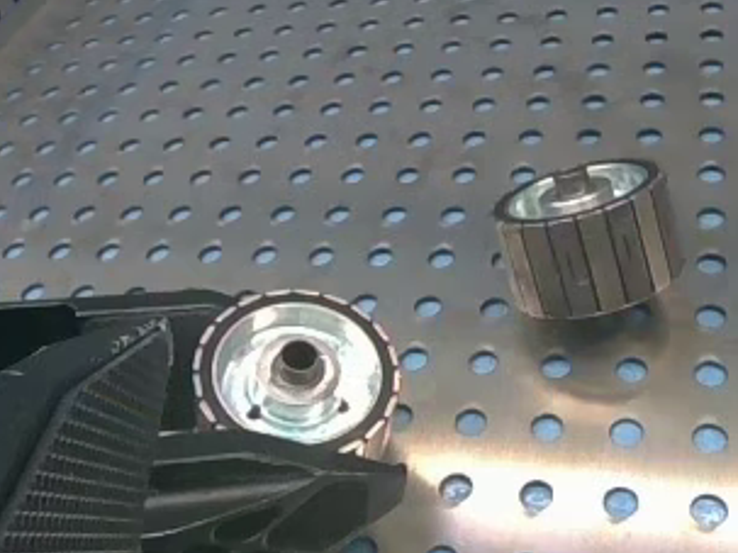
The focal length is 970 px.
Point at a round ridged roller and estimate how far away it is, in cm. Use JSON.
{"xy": [588, 239], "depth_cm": 19.6}
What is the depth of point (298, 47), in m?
0.339
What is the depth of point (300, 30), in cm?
34.8
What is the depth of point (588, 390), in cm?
20.8
